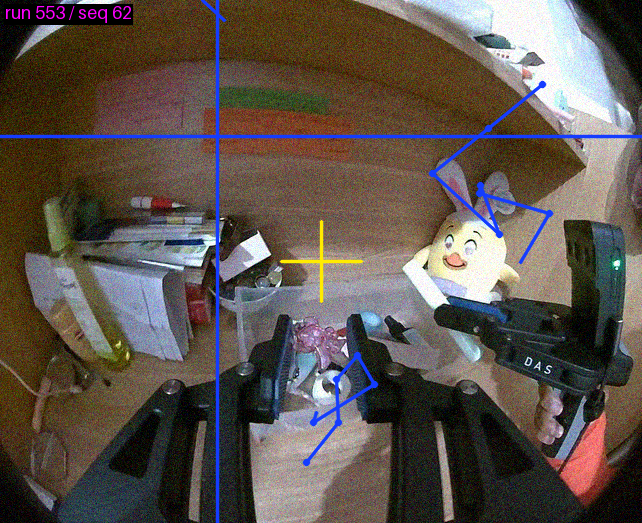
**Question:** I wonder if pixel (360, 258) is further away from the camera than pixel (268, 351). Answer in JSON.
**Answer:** {"value": true}

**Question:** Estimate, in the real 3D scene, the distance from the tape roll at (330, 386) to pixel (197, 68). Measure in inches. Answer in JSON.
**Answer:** {"value_in": 16}

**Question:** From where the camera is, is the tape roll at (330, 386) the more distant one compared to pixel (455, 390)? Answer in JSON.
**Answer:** {"value": true}

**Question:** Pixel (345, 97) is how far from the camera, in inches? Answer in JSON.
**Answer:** {"value_in": 11}

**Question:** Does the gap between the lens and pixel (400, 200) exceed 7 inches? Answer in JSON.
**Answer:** {"value": true}

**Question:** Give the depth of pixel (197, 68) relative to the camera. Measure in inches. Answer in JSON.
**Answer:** {"value_in": 8}

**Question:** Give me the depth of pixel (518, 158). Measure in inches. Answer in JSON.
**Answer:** {"value_in": 13}

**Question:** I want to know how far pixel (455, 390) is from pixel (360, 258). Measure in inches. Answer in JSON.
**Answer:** {"value_in": 15}

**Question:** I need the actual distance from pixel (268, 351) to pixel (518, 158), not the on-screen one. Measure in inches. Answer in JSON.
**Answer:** {"value_in": 20}

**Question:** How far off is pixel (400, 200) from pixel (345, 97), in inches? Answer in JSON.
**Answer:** {"value_in": 8}

